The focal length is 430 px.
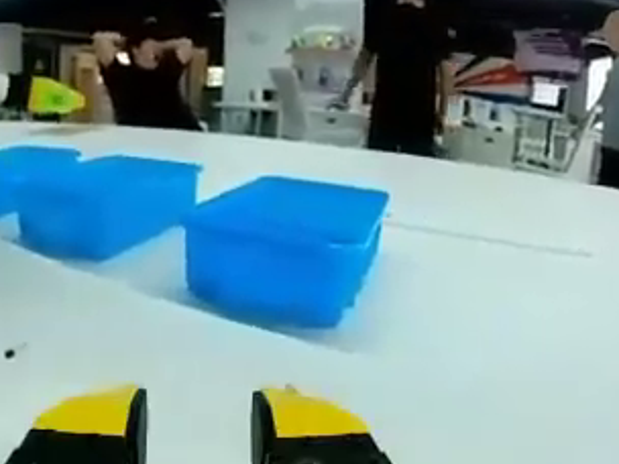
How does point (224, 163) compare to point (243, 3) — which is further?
point (243, 3)

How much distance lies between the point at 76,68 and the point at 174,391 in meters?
4.781

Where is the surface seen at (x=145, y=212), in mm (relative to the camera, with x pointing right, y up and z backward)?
(-142, 16, -355)

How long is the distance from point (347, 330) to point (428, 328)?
0.184 feet

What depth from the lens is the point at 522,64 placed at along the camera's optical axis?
9.213ft

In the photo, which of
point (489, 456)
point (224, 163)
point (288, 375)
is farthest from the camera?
point (224, 163)

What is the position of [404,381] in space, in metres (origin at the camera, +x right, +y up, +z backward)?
(0.054, -0.080, -0.219)

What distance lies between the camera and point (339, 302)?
0.850ft

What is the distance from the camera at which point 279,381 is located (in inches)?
8.24

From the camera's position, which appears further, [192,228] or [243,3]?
[243,3]

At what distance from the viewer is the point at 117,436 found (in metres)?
0.076

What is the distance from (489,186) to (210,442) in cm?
72.0

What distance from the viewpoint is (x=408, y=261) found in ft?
1.263

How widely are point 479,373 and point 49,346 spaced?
24.1 cm

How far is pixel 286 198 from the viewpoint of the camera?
404 mm

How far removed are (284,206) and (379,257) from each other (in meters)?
0.102

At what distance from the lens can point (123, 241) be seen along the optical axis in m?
0.333

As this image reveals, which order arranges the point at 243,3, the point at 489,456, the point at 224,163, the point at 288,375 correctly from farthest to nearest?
the point at 243,3 > the point at 224,163 > the point at 288,375 > the point at 489,456

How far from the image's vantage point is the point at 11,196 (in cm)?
38.0

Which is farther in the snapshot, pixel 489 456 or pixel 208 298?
pixel 208 298

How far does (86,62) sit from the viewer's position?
3.910 metres

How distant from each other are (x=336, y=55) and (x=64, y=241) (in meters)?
3.953

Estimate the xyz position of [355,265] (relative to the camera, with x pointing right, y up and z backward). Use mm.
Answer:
(28, -20, -256)
